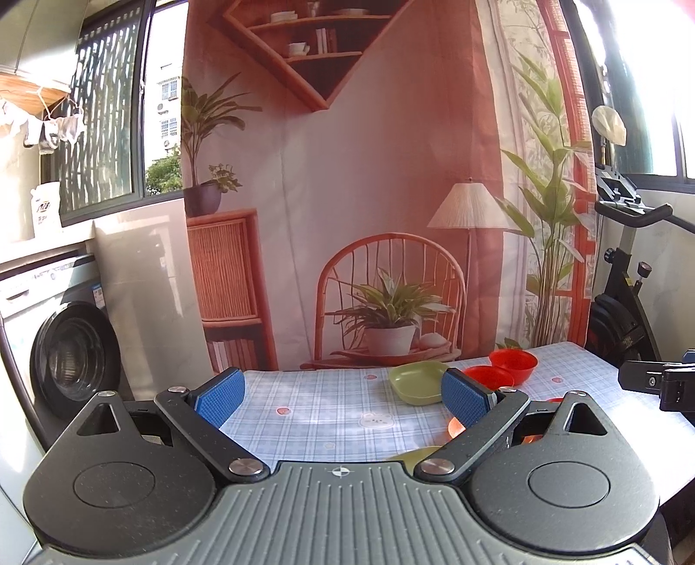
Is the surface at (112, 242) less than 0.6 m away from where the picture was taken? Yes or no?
no
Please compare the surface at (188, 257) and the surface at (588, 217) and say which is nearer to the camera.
surface at (588, 217)
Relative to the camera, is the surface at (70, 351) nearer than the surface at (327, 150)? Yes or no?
no
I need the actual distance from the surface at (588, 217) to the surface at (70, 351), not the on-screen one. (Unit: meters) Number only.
2.016
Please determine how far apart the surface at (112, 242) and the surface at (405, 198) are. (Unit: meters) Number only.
1.290
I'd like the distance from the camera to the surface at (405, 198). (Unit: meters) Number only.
0.760
